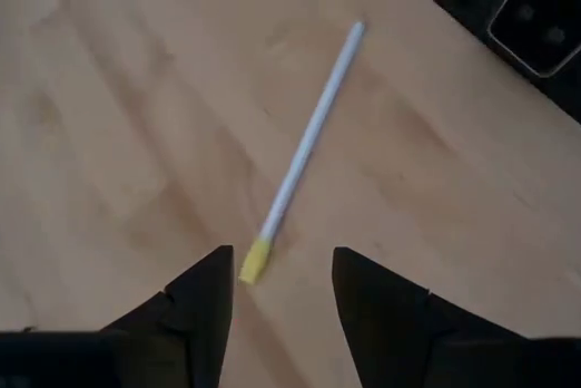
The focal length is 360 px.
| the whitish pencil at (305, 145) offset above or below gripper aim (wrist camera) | up: 1.4 cm |
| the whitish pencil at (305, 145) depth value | 22.1 cm |
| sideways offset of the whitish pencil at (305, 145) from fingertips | right: 1.9 cm |
